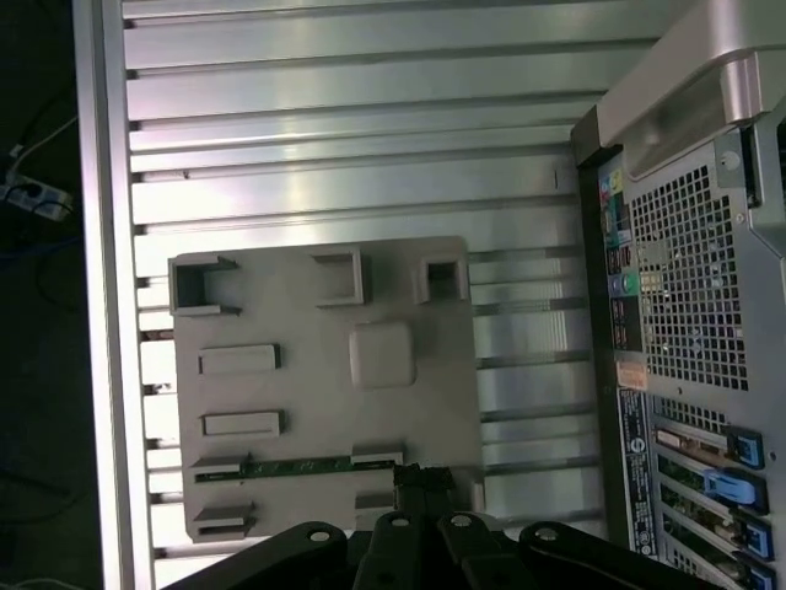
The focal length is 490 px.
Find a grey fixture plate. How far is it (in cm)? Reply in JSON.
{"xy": [405, 295], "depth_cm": 35.6}
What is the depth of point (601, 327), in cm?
34.7
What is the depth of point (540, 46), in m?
0.373
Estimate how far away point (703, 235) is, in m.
0.247
